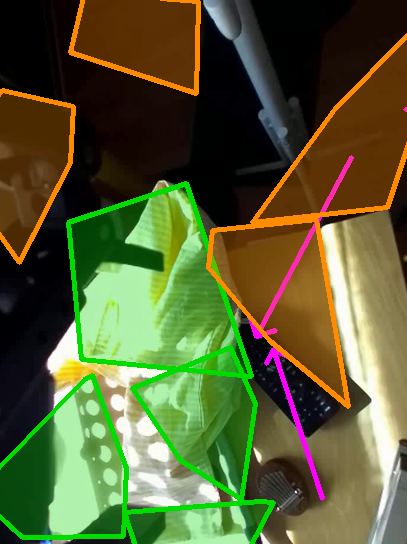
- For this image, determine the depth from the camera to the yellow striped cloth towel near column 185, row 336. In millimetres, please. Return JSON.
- {"result_mm": 545}
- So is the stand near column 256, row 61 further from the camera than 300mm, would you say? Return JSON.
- {"result": true}
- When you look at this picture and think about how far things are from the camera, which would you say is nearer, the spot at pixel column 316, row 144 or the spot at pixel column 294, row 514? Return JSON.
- {"result": "spot at pixel column 294, row 514"}
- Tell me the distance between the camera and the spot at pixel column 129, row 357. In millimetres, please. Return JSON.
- {"result_mm": 580}
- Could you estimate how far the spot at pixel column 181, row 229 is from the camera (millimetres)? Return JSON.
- {"result_mm": 535}
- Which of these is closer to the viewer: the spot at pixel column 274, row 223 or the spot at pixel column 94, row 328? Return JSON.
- {"result": "spot at pixel column 94, row 328"}
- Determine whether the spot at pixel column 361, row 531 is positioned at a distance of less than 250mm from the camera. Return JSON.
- {"result": false}
